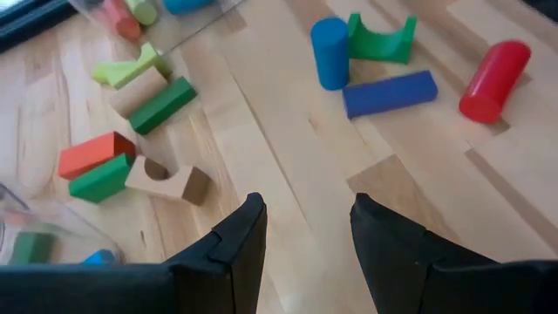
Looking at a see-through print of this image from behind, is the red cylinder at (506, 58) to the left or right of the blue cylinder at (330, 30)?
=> left
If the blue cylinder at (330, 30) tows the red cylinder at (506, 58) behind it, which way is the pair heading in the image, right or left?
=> left
